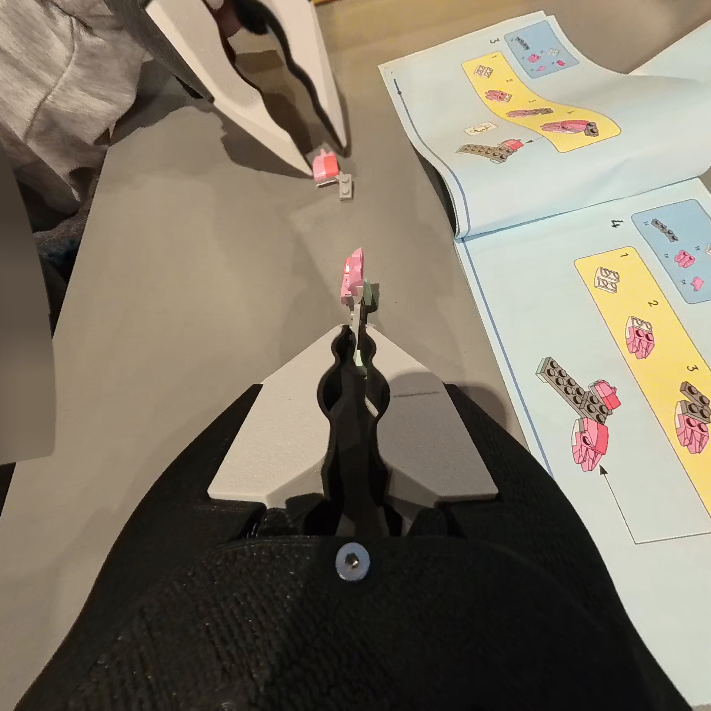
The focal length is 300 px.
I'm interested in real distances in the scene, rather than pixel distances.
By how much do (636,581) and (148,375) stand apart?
0.798ft

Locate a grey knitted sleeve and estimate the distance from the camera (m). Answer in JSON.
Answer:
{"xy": [57, 77], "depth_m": 0.216}

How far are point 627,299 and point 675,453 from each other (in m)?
0.07

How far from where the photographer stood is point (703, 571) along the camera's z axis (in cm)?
10.7

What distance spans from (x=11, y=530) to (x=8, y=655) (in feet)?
0.17

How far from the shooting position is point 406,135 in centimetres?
20.4

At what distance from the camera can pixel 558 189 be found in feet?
0.49

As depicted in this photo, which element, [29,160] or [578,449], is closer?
[578,449]

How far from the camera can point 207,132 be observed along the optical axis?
24.1 centimetres

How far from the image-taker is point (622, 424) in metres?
0.13

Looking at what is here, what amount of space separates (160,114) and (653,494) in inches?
16.44

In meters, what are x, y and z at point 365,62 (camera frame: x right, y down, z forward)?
(0.008, -0.233, 0.237)

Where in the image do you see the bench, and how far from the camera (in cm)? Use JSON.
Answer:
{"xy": [192, 269], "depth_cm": 19.5}

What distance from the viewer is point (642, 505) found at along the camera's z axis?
0.382 feet

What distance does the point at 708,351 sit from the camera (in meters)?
0.13

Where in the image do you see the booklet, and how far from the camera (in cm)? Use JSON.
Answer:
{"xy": [538, 288], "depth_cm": 15.2}

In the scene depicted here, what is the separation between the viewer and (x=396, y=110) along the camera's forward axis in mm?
213

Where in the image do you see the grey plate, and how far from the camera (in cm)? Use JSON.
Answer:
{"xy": [345, 186], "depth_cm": 19.0}

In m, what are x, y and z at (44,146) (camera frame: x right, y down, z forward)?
(-0.253, -0.170, 0.242)

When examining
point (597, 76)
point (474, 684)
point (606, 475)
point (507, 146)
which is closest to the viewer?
point (474, 684)

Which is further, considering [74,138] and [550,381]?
[74,138]
